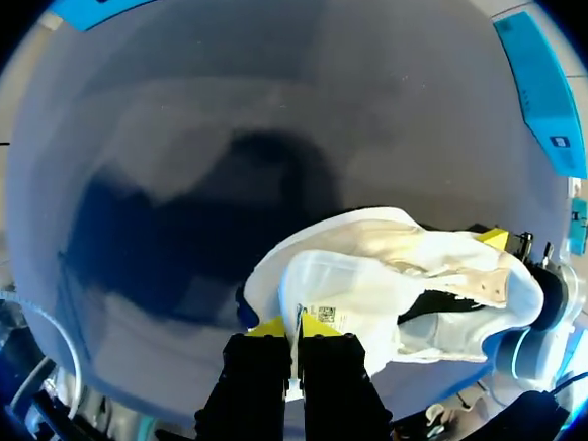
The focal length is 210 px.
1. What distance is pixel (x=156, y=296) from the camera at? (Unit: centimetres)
16.3 centimetres
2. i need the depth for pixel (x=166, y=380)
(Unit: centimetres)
17.9 centimetres
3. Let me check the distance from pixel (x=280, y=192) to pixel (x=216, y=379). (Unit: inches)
8.6 inches
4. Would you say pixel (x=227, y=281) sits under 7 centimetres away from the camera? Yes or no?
no
